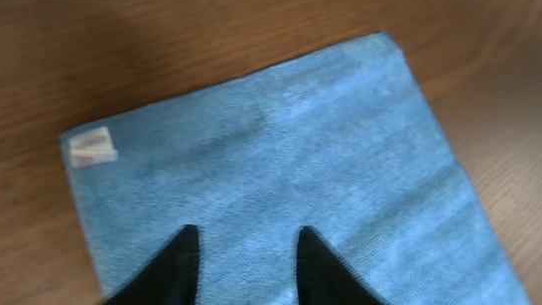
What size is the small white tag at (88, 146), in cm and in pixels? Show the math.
True size ≈ 2.3 cm
Opposite edges: (70, 150), (112, 143)
Size in the image = √((112 − 70)² + (150 − 143)²) = 43 px
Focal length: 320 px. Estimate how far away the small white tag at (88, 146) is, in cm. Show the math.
Distance = focal length × true size ÷ size in the image = 320 × 2.3 ÷ 43 = 17.1 cm
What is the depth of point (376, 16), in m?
0.28
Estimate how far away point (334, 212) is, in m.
0.22
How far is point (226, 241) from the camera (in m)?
0.20
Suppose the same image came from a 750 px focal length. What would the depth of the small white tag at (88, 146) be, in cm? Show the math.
Distance = focal length × true size ÷ size in the image = 750 × 2.3 ÷ 43 = 40.1 cm
